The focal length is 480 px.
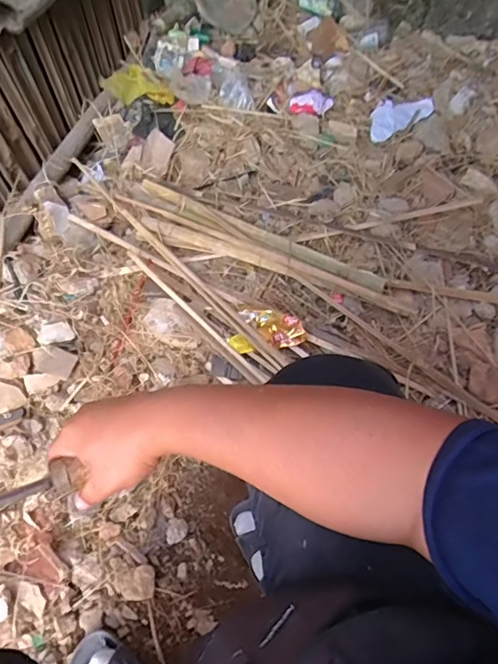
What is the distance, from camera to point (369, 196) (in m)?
1.077

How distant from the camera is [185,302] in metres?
0.918

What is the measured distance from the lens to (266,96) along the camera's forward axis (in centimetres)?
121.7

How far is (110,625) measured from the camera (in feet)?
2.288

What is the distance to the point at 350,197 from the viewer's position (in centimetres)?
106.1

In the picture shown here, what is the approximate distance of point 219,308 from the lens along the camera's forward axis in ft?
3.001

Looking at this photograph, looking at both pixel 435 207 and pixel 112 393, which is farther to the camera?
pixel 435 207

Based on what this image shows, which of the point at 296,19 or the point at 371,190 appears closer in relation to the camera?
the point at 371,190

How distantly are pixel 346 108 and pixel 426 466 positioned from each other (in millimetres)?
1135

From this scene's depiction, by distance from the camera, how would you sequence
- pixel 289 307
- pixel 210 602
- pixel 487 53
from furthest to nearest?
1. pixel 487 53
2. pixel 289 307
3. pixel 210 602

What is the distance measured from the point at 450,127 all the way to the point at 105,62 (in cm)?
88.8

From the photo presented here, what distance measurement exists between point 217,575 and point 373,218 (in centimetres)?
74.2

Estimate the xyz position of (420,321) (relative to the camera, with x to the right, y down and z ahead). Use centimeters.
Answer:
(32.9, -2.1, 92.2)

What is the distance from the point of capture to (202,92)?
1216 millimetres

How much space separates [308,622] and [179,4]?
1.517m

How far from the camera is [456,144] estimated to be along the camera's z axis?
1146 mm

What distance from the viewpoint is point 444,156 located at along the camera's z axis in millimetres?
1126

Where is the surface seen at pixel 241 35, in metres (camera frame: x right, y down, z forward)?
(-0.022, -0.843, 1.370)

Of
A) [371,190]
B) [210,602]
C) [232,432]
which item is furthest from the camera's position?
[371,190]

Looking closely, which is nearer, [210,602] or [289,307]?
[210,602]

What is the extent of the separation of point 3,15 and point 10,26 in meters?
0.020

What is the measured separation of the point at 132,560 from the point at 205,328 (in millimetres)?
400

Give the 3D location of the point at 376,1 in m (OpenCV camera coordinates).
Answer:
(0.370, -0.958, 1.399)
